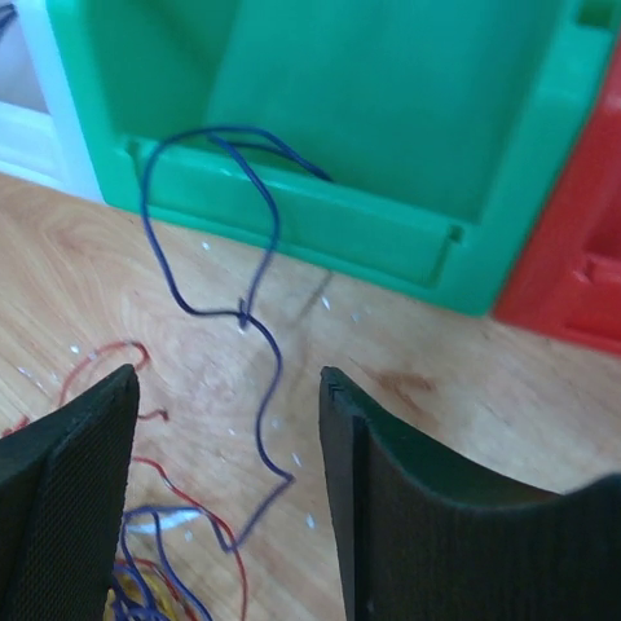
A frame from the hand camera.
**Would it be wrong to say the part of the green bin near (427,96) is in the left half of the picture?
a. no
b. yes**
b

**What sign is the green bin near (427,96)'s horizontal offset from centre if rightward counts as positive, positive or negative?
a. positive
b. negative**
a

